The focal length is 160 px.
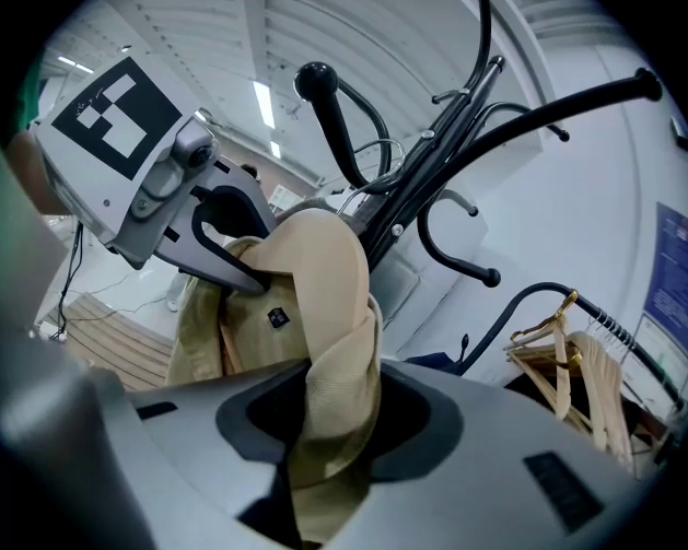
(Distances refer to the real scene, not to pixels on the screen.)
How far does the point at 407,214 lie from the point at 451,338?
0.623 m

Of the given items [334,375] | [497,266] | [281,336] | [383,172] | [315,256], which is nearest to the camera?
[334,375]

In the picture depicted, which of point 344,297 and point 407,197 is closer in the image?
point 344,297

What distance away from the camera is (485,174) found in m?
0.702

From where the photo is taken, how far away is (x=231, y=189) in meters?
0.109

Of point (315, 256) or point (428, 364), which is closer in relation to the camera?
point (315, 256)

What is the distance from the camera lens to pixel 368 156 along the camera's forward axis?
235.2 cm

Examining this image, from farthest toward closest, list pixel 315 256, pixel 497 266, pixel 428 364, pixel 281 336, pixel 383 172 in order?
pixel 497 266, pixel 428 364, pixel 383 172, pixel 281 336, pixel 315 256

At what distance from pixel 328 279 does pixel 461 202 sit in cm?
25.8

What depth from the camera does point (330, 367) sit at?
7.9 cm

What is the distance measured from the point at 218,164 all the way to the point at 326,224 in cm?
10.3

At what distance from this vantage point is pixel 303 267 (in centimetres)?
10.9

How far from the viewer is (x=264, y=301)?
137 mm

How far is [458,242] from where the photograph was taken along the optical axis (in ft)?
1.677

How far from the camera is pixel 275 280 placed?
135 mm

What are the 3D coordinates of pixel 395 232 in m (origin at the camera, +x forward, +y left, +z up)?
(0.140, -0.045, 0.038)

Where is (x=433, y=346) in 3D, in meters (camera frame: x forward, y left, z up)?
(0.587, -0.360, -0.286)

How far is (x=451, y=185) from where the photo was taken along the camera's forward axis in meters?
0.419

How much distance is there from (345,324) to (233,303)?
0.123 m

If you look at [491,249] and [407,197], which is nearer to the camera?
[407,197]

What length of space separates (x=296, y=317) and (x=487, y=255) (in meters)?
0.798

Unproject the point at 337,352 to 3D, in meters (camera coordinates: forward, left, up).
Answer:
(0.081, 0.003, -0.040)

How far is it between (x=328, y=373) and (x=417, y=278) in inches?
20.27
